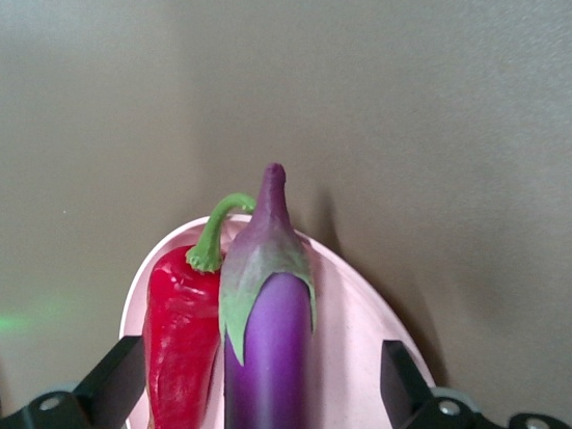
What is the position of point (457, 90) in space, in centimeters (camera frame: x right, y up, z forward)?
(6.6, 4.8, 15.3)

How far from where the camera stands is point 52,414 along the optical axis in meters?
0.100

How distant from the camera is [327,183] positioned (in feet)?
0.619

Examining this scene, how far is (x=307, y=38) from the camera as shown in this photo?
0.190 m

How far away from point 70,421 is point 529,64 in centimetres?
17.7

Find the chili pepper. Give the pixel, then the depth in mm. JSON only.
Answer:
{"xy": [180, 342], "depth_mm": 203}

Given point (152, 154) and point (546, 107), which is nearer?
point (546, 107)

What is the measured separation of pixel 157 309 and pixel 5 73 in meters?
0.321

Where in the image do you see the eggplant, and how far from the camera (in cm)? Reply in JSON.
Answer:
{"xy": [265, 362], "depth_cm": 14.4}

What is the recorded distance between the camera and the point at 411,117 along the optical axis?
0.538 feet

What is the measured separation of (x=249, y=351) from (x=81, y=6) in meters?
0.290

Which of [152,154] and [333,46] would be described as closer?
[333,46]

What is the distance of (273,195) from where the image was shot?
149 millimetres

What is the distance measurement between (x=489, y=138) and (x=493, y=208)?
0.085 ft

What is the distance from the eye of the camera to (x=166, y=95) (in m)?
0.249

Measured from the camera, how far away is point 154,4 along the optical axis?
250 mm

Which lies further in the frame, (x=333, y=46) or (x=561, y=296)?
(x=333, y=46)

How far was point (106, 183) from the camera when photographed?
294mm

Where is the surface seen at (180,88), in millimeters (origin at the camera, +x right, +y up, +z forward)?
(-64, 76, 242)
